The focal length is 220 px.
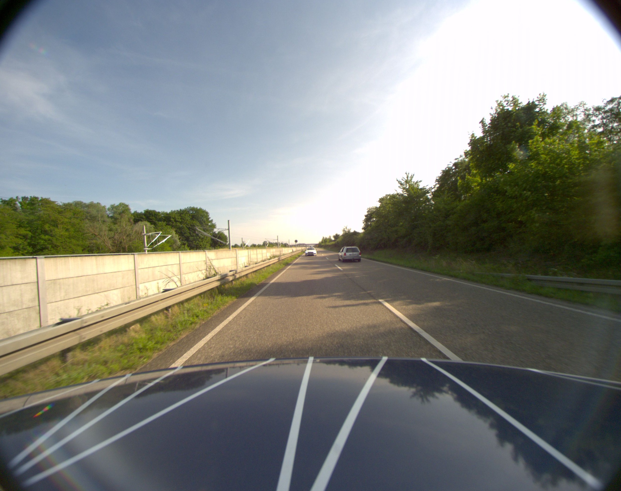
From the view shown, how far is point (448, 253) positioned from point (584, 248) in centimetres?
844

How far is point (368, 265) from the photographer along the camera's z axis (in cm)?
1687

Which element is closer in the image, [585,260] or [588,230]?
[585,260]

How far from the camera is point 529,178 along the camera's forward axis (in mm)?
9477

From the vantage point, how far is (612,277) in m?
6.85

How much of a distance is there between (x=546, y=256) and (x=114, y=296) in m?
22.6

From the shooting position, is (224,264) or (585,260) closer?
(585,260)

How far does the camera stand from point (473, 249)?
1397 cm

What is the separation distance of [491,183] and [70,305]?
23.4m

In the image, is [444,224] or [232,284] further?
[444,224]

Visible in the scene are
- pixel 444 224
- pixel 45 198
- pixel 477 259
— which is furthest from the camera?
pixel 45 198

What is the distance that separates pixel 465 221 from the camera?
585 inches

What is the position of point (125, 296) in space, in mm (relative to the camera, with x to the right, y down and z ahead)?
(-11512, 3004, 13449)

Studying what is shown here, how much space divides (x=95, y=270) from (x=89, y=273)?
345 mm

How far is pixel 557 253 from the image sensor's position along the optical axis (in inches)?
366

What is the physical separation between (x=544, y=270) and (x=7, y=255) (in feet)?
249

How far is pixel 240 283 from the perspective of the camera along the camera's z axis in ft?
32.7

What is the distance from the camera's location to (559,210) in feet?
29.3

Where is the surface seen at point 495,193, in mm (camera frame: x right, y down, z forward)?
(10690, -3164, 12666)

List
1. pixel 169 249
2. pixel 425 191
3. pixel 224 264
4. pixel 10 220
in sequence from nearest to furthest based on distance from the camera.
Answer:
1. pixel 425 191
2. pixel 224 264
3. pixel 10 220
4. pixel 169 249

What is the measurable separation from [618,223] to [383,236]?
79.9 ft

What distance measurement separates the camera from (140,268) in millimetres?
14796

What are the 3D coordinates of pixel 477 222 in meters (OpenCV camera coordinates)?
(10.69, -1.67, 14.05)
